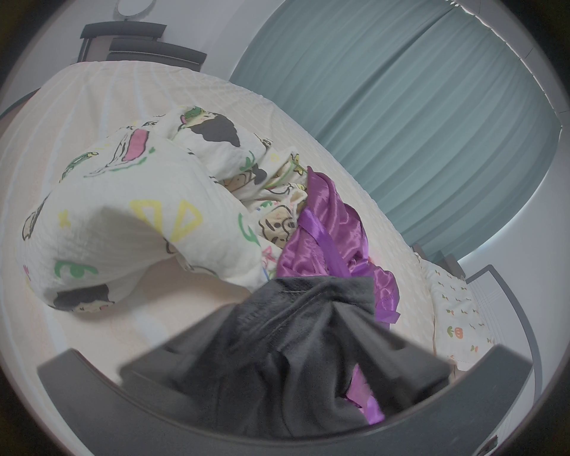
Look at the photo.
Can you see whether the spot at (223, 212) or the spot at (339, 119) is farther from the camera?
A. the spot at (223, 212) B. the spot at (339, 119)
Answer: B.
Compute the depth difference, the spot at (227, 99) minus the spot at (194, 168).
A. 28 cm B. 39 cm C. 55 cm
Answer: B.
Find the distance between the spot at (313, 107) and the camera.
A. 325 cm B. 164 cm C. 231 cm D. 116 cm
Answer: D.
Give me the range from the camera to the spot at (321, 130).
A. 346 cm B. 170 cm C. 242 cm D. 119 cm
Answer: D.
